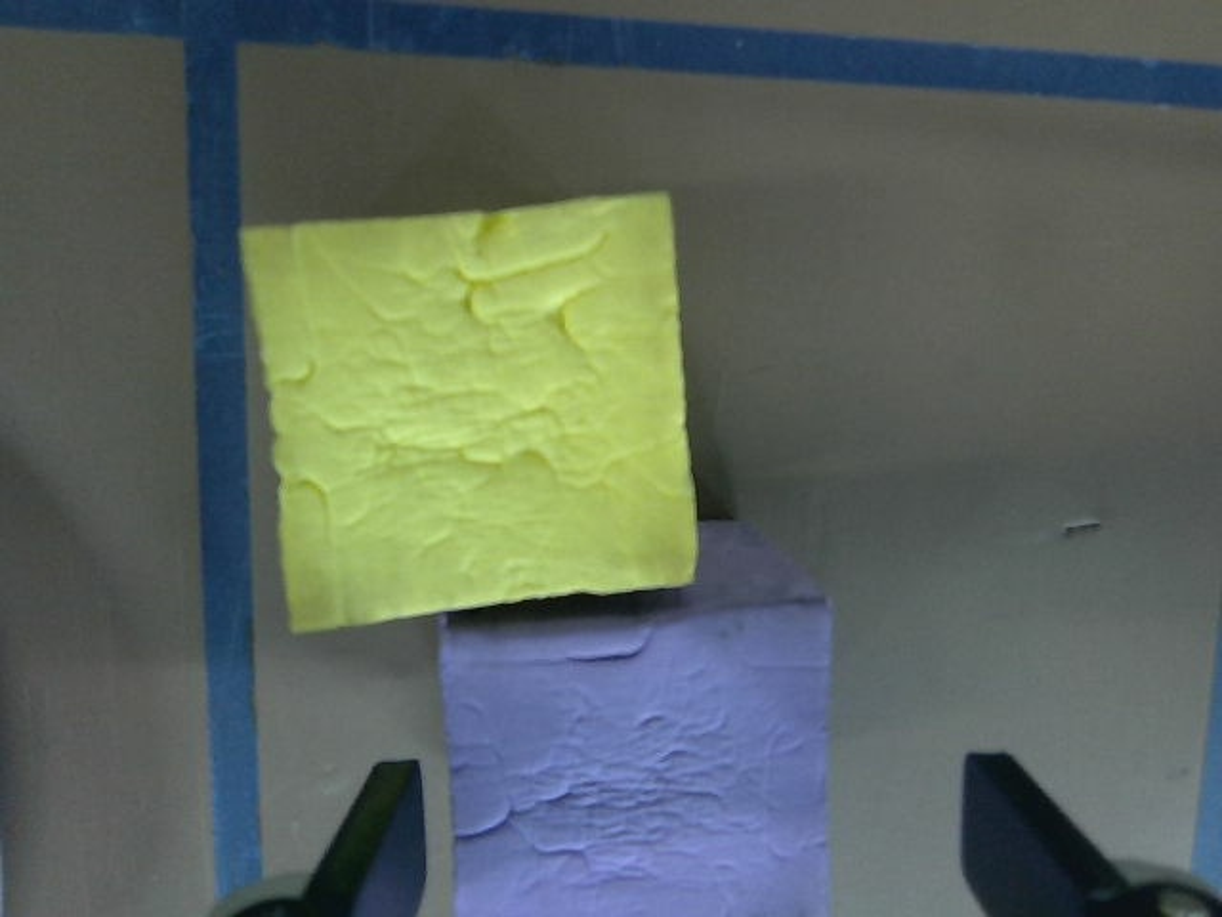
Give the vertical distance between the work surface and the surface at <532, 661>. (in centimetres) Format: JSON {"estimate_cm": 5.8}
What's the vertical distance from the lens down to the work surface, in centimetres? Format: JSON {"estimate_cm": 18.9}
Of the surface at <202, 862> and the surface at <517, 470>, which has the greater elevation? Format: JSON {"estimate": "surface at <517, 470>"}
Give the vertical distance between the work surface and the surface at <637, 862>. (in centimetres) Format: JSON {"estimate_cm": 5.8}
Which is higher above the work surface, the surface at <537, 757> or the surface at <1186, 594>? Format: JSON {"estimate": "surface at <537, 757>"}
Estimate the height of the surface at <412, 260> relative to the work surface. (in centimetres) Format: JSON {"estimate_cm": 5.9}
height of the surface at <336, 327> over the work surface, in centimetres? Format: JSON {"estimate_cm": 5.9}
